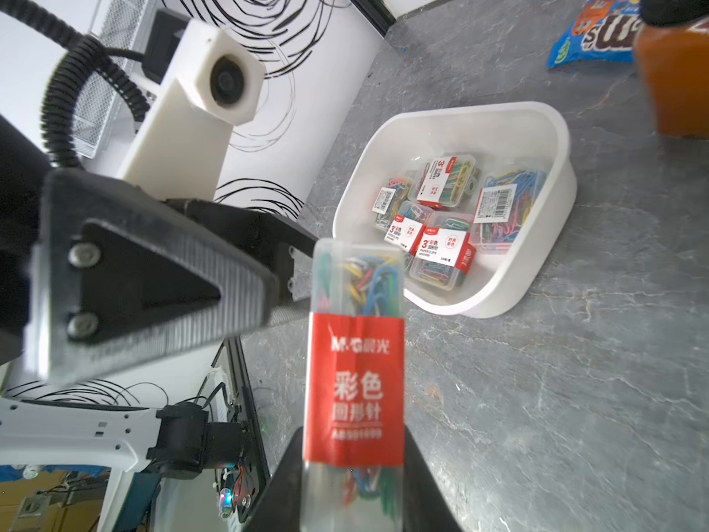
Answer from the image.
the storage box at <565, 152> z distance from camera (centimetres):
19
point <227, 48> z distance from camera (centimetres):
13
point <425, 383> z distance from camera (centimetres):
29
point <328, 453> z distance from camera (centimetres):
7
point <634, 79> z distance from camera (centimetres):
23
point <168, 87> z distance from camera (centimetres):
13
